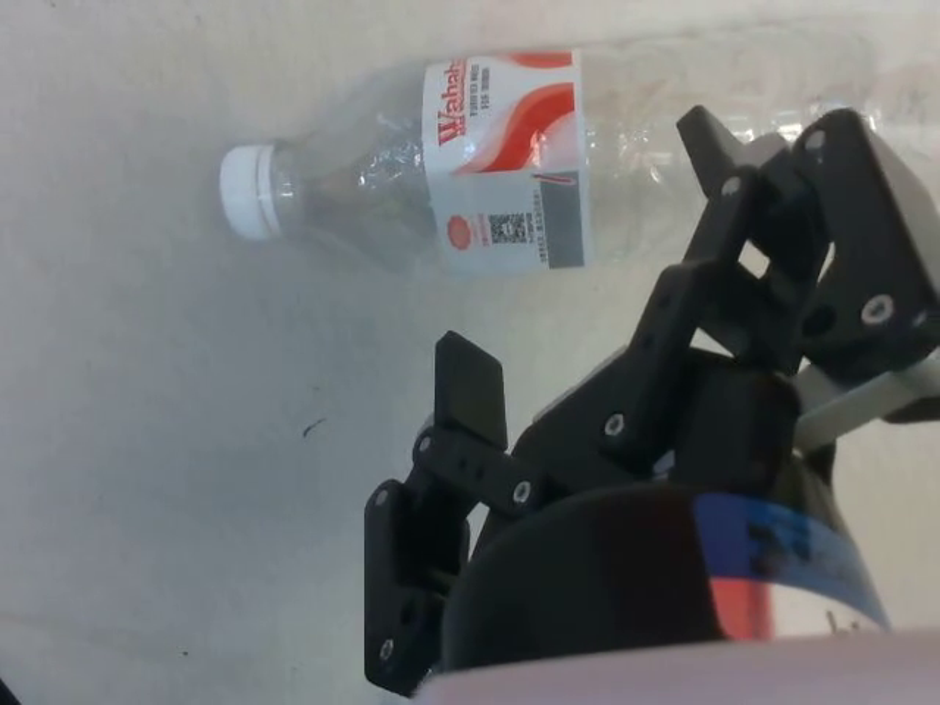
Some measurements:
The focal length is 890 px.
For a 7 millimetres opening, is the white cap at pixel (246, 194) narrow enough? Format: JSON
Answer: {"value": false}
